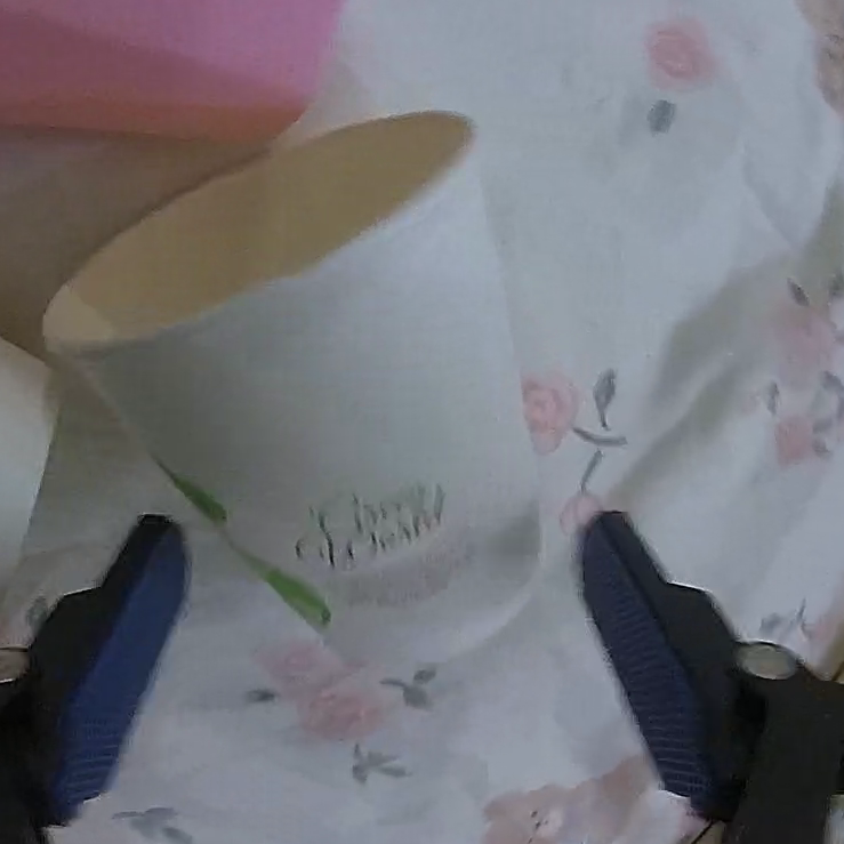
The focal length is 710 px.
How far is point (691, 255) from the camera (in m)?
0.166
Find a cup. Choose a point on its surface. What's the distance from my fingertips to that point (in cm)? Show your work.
Where the fingertips would meet: pixel (388, 538), depth ≈ 12.9 cm
Cup: pixel (299, 334), depth ≈ 7.5 cm
Ahead = object depth − fingertip depth = 7.5 − 12.9 = -5.4 cm
Right of the fingertips ≈ -1.0 cm
Down from the fingertips ≈ -3.8 cm
Distance = √(ahead² + right² + down²) = √((-5.4)² + (-1.0)² + (-3.8)²) = 6.7 cm
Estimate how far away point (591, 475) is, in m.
0.167
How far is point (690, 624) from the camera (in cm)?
8.2
